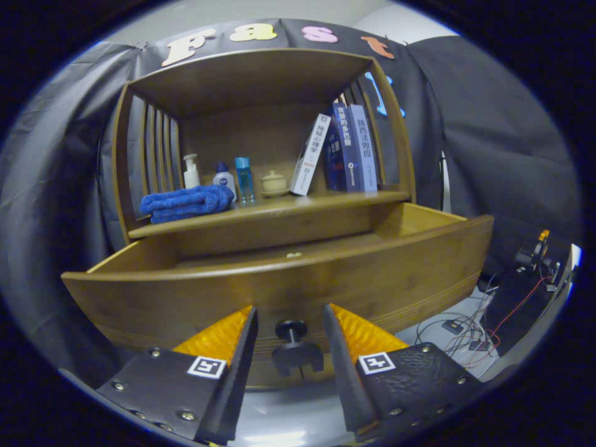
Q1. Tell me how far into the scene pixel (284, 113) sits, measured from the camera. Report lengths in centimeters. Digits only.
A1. 59.6

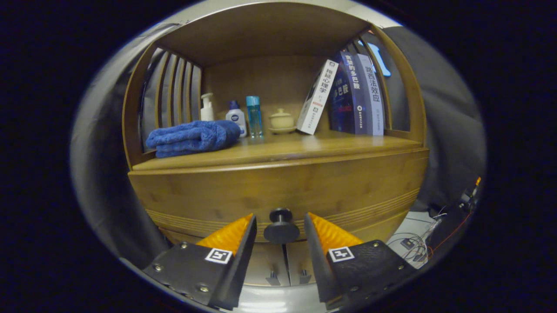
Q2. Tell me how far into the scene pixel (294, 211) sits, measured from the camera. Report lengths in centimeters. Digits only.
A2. 16.1

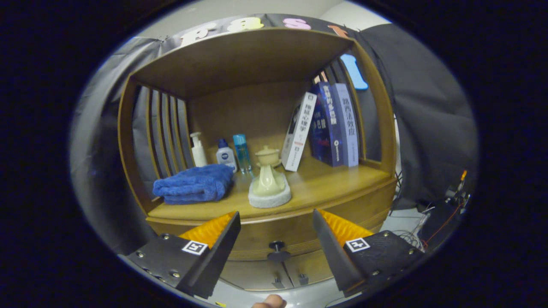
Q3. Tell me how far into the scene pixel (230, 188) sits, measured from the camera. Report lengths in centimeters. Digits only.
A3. 32.3

